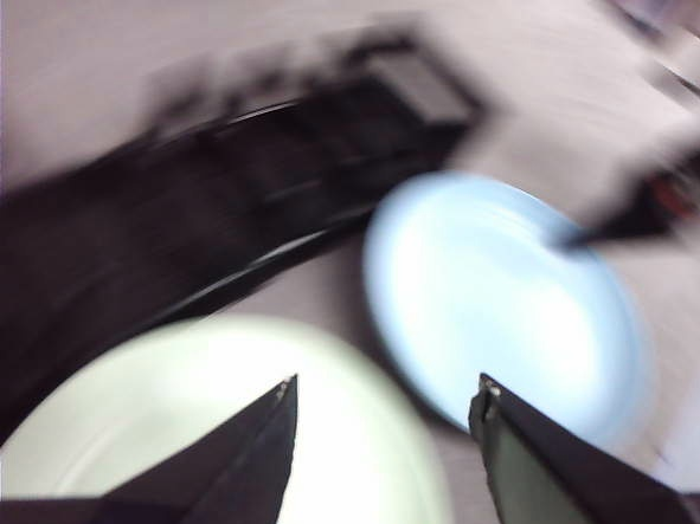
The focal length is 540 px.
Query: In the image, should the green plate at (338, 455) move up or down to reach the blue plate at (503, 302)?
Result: up
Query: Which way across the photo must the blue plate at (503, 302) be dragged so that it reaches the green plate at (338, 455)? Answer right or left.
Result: left
